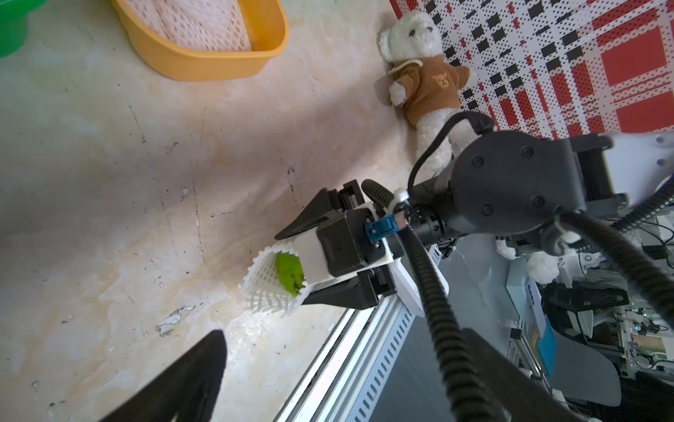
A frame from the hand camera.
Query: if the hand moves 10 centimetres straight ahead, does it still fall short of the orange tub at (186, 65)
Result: Yes
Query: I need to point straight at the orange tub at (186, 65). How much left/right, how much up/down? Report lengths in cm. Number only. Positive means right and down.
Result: [-15, -10]
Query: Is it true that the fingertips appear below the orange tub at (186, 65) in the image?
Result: Yes
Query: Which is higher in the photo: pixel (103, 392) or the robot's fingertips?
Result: The robot's fingertips
